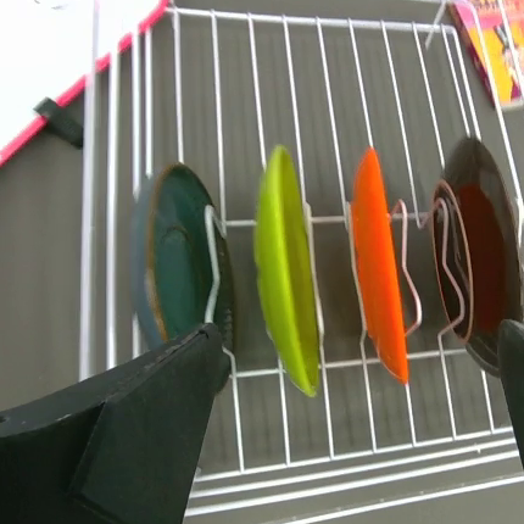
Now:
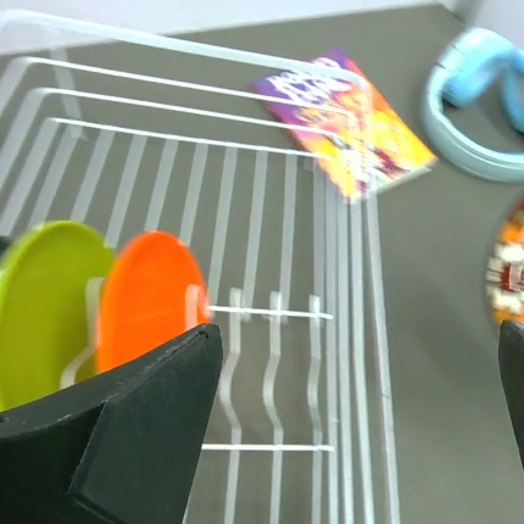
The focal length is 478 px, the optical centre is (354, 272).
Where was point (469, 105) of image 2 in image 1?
out of view
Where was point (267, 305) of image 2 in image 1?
hidden
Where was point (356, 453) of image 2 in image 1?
hidden
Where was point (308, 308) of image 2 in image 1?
hidden
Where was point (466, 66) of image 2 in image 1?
out of view
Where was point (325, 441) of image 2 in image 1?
hidden
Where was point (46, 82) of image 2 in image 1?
out of view
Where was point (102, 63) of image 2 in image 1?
out of view
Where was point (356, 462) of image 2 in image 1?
hidden
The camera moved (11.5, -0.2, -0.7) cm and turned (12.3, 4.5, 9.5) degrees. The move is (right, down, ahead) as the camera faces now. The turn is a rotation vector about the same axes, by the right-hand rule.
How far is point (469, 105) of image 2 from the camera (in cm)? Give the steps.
Same point in image 1: out of view, so can't triangulate
Depth by eye ≈ 65.9 cm
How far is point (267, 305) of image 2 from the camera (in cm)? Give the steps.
Same point in image 1: hidden, so can't triangulate
Depth by eye ≈ 43.0 cm
